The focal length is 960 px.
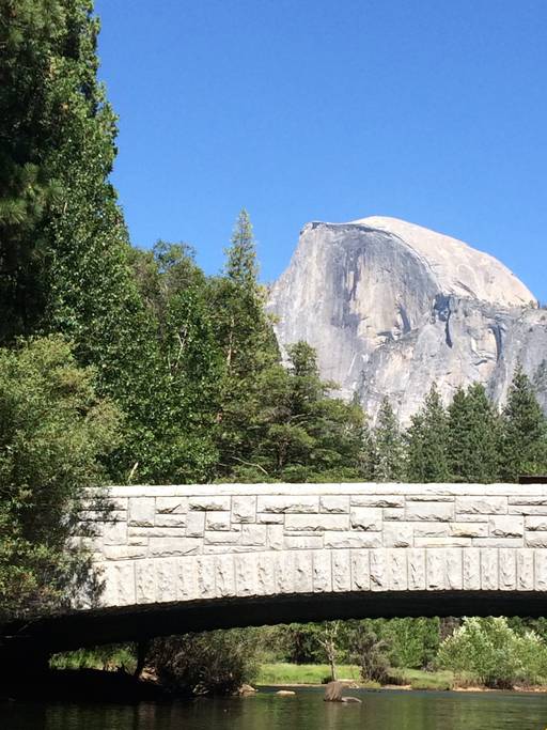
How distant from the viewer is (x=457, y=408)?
71.9 meters

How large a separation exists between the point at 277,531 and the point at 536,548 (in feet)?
9.71

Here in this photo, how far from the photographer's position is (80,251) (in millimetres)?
23078

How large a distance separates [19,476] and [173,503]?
1791 millimetres

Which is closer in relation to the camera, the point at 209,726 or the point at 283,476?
the point at 209,726

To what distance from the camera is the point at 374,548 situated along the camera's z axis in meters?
10.9

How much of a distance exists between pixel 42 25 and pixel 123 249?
566 inches

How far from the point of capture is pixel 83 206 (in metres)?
23.8

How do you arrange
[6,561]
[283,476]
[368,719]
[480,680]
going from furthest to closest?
[480,680]
[283,476]
[368,719]
[6,561]

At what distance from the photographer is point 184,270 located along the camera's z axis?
150 ft

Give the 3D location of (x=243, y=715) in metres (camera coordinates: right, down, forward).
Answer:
(-0.69, 7.90, 21.53)

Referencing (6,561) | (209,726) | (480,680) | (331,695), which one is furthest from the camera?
(480,680)

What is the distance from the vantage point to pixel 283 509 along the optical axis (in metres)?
11.0

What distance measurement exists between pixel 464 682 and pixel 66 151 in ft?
117

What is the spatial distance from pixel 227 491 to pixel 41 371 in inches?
116

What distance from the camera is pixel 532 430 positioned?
64688 millimetres

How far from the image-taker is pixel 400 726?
67.2ft

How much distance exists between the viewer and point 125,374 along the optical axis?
24.0 m

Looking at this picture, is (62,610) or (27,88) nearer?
(62,610)

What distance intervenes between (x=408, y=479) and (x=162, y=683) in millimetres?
40224

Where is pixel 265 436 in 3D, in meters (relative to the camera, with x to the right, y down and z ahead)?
(-0.35, 3.11, 41.44)

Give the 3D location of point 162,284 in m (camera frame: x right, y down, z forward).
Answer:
(-5.09, -3.69, 43.97)

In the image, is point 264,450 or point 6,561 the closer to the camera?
point 6,561
